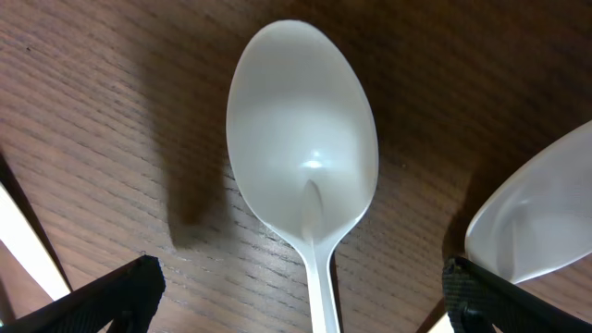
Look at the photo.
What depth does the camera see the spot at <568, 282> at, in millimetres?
Its depth is about 104 mm.

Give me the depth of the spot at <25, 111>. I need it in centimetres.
Estimated at 8.6 cm.

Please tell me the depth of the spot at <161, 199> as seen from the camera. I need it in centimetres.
That's 9.8 cm.

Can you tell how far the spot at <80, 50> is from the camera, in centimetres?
Maybe 7.8 cm.

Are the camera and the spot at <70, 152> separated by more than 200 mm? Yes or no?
no

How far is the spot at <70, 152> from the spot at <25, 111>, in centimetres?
About 1.6 cm, straight-line.

